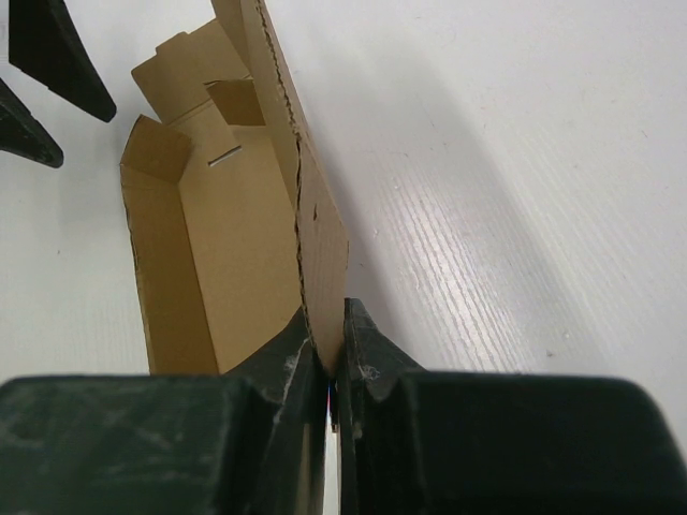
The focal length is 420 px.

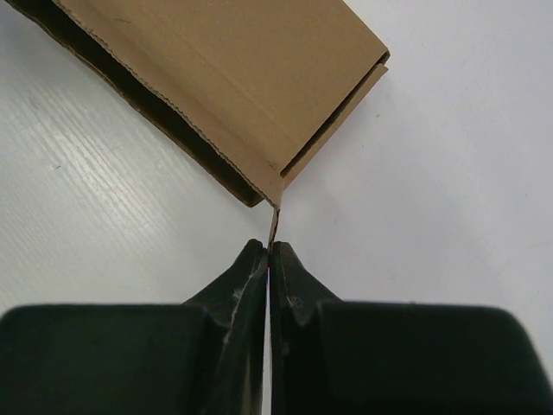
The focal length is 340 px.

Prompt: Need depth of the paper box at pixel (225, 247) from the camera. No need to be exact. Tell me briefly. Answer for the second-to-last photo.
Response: Somewhere near 30 cm.

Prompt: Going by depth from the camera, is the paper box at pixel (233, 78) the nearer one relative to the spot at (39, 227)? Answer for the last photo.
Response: yes

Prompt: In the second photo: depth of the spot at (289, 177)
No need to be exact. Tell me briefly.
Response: That's 19 cm.

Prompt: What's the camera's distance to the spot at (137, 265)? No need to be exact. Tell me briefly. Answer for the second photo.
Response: That's 23 cm.

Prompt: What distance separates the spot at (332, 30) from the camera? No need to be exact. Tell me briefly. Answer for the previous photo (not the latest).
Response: I'd estimate 34 cm.

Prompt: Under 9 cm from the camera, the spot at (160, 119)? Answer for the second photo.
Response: no

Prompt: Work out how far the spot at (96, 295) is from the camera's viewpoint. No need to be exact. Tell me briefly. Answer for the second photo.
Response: 23 cm from the camera.

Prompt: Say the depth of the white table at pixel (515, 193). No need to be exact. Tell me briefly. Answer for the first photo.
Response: Depth: 25 cm.

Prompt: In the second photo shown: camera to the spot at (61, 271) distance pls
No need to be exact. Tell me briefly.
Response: It's about 22 cm away.

